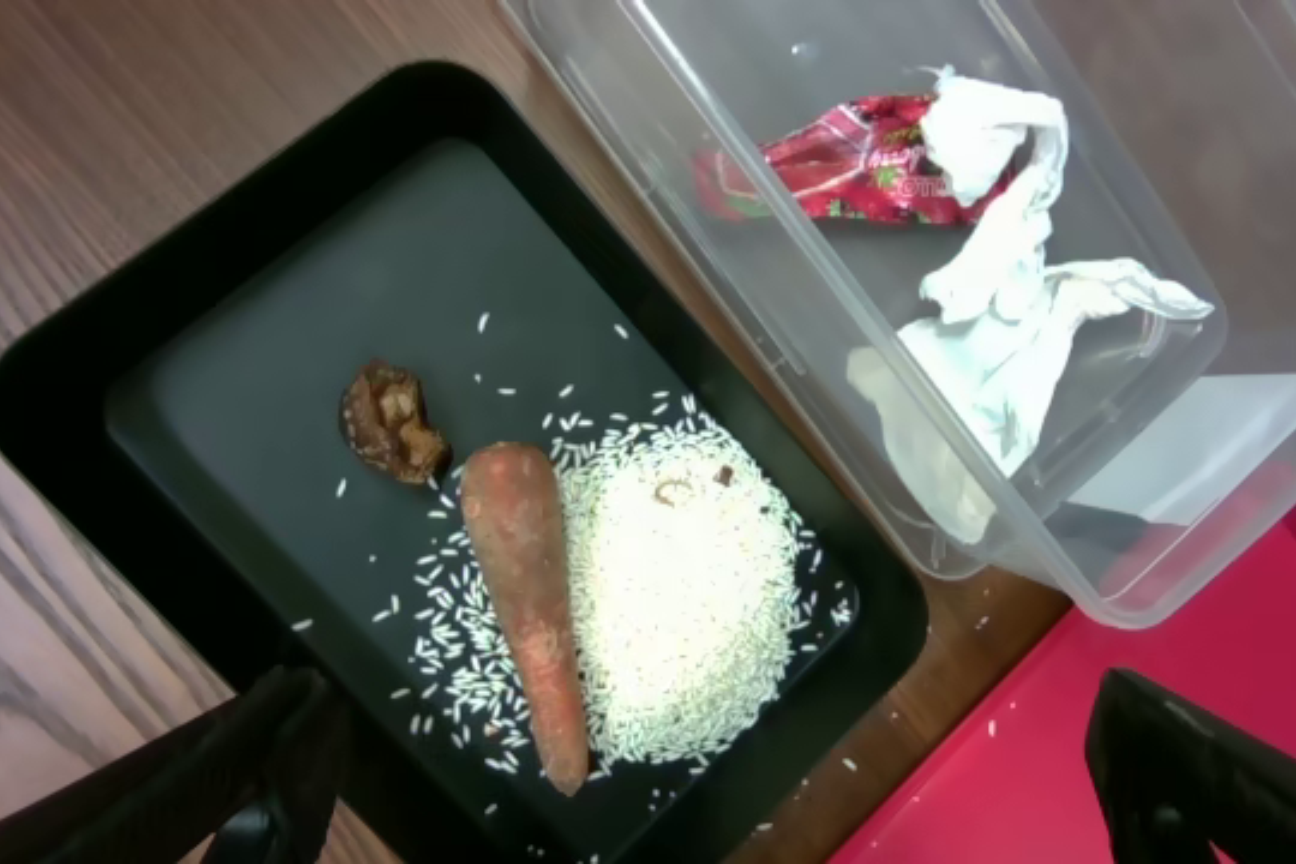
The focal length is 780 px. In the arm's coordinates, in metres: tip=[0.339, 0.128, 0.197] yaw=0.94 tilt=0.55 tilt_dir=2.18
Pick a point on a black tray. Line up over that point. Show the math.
Black tray: at (414, 224)
Where the gripper would land: (607, 556)
Offset right in the image ≈ -0.074 m
Offset up in the image ≈ 0.122 m
Image right, in the arm's axes = (cos(yaw), sin(yaw)) = (cos(0.94), sin(0.94)) = (0.590, 0.808)
Image up, in the arm's axes = (-sin(yaw), cos(yaw)) = (-0.808, 0.590)
Move = offset right × image right + offset up × image up = -0.074 × (0.590, 0.808) + 0.122 × (-0.808, 0.590) = (-0.142, 0.012) m
Goal = tip + move = (0.339, 0.128) + (-0.142, 0.012) = (0.197, 0.140) m
Distance to move = √((-0.142)² + 0.012²) = 0.143 m
Lined up to begin with (within 0.02 m)? 0.143 ≥ 0.02, so no
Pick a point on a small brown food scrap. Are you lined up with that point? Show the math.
Small brown food scrap: at (392, 440)
Where the gripper would land: (607, 556)
Offset right in the image ≈ -0.074 m
Offset up in the image ≈ 0.041 m
Image right, in the arm's axes = (cos(yaw), sin(yaw)) = (cos(0.94), sin(0.94)) = (0.590, 0.808)
Image up, in the arm's axes = (-sin(yaw), cos(yaw)) = (-0.808, 0.590)
Move = offset right × image right + offset up × image up = -0.074 × (0.590, 0.808) + 0.041 × (-0.808, 0.590) = (-0.077, -0.036) m
Goal = tip + move = (0.339, 0.128) + (-0.077, -0.036) = (0.262, 0.092) m
Distance to move = √((-0.077)² + (-0.036)²) = 0.085 m
Lined up (within 0.02 m)? 0.085 ≥ 0.02, so no
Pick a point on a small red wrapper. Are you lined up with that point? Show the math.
Small red wrapper: at (850, 164)
Where the gripper would land: (607, 556)
Offset right in the image ≈ 0.091 m
Offset up in the image ≈ 0.154 m
Image right, in the arm's axes = (cos(yaw), sin(yaw)) = (cos(0.94), sin(0.94)) = (0.590, 0.808)
Image up, in the arm's axes = (-sin(yaw), cos(yaw)) = (-0.808, 0.590)
Move = offset right × image right + offset up × image up = 0.091 × (0.590, 0.808) + 0.154 × (-0.808, 0.590) = (-0.071, 0.164) m
Goal = tip + move = (0.339, 0.128) + (-0.071, 0.164) = (0.268, 0.292) m
Distance to move = √((-0.071)² + 0.164²) = 0.179 m
Lined up (within 0.02 m)? 0.179 ≥ 0.02, so no
